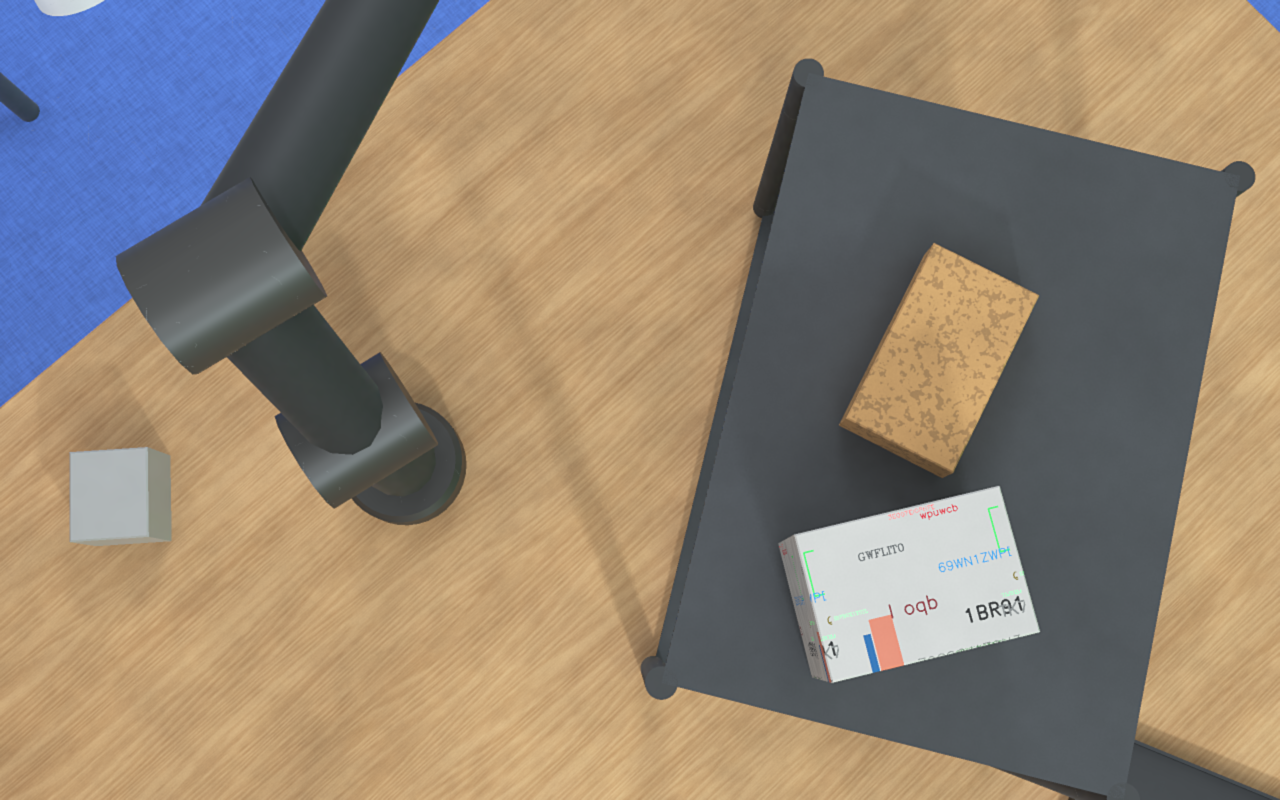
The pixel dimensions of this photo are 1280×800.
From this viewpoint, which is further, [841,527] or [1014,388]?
[1014,388]

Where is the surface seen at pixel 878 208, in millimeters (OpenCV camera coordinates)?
(130, -104, 767)

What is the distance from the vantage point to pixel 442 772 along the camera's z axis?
0.96 metres

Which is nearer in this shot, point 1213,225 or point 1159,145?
point 1213,225

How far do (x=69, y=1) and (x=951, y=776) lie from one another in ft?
2.58

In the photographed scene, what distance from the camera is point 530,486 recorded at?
3.266 feet

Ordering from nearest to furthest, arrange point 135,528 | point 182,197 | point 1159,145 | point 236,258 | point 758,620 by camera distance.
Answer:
point 236,258
point 758,620
point 135,528
point 1159,145
point 182,197

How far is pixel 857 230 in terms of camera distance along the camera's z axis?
76.5cm

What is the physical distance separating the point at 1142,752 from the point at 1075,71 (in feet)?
1.62

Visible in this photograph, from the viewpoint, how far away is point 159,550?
3.235ft

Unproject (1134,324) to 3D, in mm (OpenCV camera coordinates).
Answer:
(266, -41, 758)

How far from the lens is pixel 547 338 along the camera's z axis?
3.322 feet

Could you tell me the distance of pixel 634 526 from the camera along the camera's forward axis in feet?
3.25

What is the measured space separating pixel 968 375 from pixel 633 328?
33.9cm

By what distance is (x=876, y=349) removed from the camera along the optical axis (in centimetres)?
75.5

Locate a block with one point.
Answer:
[119,496]

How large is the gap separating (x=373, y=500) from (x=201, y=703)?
186mm

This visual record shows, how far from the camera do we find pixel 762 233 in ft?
3.34
